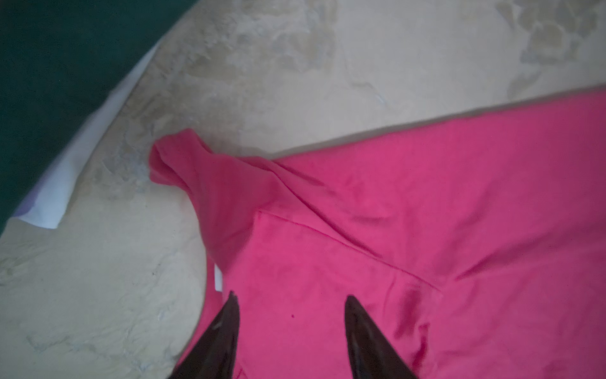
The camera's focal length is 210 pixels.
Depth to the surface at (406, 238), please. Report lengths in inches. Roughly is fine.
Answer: 7
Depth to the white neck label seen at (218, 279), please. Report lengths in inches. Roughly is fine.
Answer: 7
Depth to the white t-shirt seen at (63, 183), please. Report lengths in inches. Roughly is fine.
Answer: 6
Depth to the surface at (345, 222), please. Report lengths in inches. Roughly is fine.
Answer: 7
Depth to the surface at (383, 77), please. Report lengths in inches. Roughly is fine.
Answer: 7
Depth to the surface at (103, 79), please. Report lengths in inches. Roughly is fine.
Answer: 4
